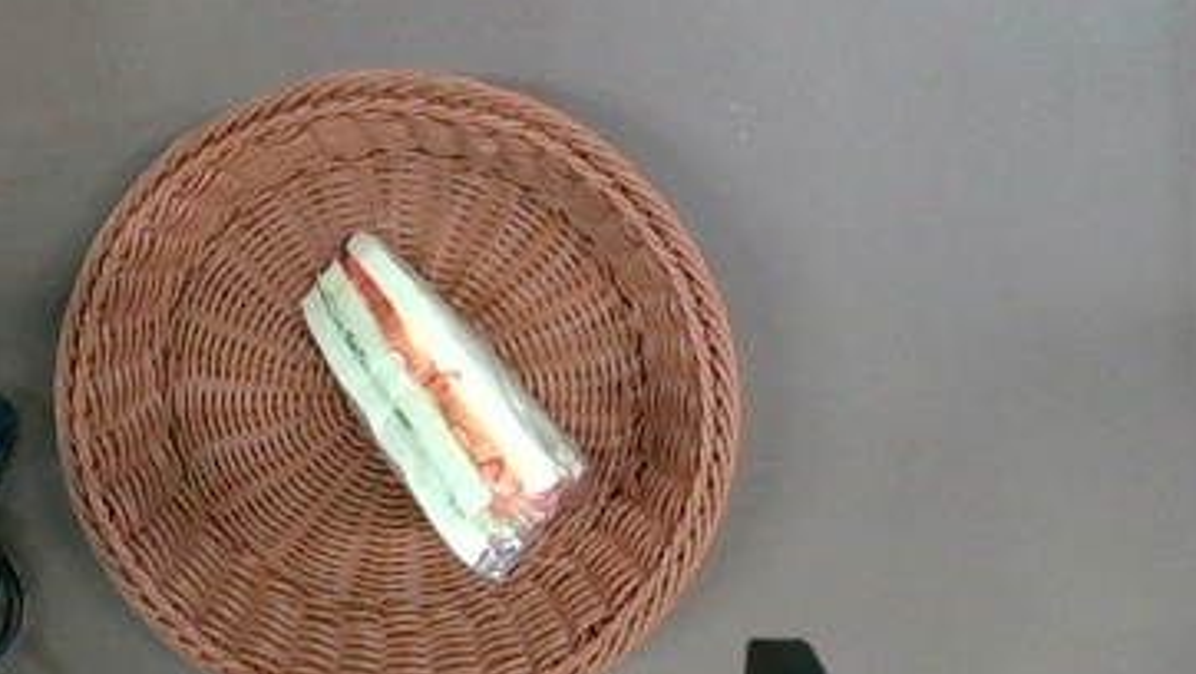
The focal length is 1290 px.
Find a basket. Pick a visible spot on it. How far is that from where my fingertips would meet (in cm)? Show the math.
Where the fingertips would meet: pixel (379, 655), depth ≈ 16.3 cm
Basket: pixel (219, 490), depth ≈ 59.9 cm
Forward = object depth − fingertip depth = 59.9 − 16.3 = 43.6 cm
Right of the fingertips ≈ -10.7 cm
Down from the fingertips ≈ 6.2 cm
Total distance = √(forward² + right² + down²) = √(43.6² + (-10.7)² + 6.2²) = 45.3 cm
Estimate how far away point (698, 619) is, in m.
0.614
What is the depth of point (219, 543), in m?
0.599
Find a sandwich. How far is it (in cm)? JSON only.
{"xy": [441, 408], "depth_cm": 49.9}
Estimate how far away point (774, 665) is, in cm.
13.7
